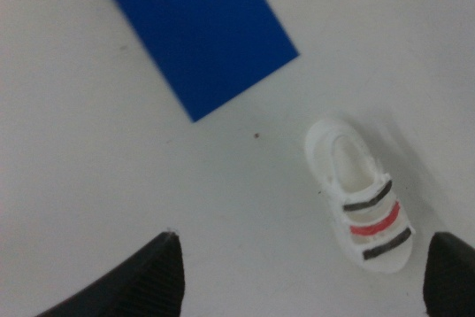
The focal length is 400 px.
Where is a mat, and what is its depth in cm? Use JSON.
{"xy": [208, 46], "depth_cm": 32.0}
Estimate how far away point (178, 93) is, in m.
0.32
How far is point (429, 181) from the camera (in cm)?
32.7
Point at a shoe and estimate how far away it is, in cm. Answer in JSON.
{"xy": [362, 195], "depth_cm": 28.3}
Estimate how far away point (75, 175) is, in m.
0.31
